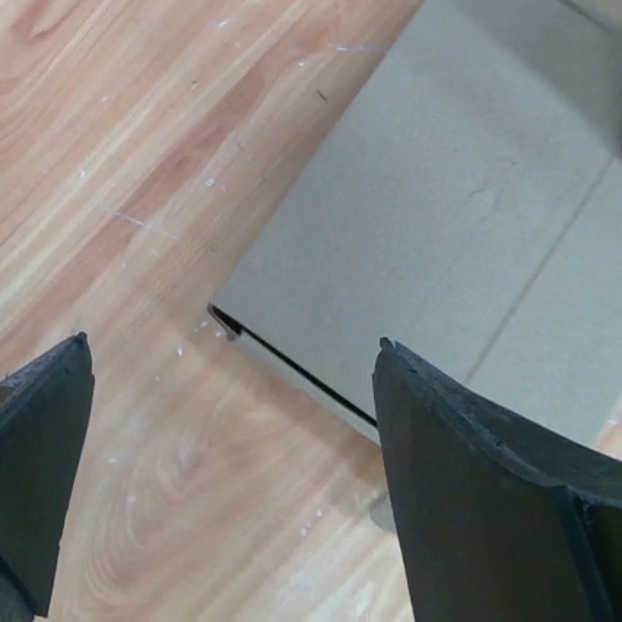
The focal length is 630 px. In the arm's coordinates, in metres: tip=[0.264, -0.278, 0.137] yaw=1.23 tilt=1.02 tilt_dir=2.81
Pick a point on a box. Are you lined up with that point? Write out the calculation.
Box: pixel (470, 238)
Going straight down, the gripper lands at: (236, 354)
Error right in the image ≈ 0.084 m
Error up in the image ≈ 0.042 m
Image right, in the arm's axes = (cos(yaw), sin(yaw)) = (cos(1.23), sin(1.23)) = (0.334, 0.942)
Image up, in the arm's axes = (-sin(yaw), cos(yaw)) = (-0.942, 0.334)
Move = error right × image right + error up × image up = 0.084 × (0.334, 0.942) + 0.042 × (-0.942, 0.334) = (-0.012, 0.093) m
Goal = tip + move = (0.264, -0.278) + (-0.012, 0.093) = (0.252, -0.185) m
Distance to move = √((-0.012)² + 0.093²) = 0.094 m
Lined up (within 0.02 m)? 0.094 ≥ 0.02, so no
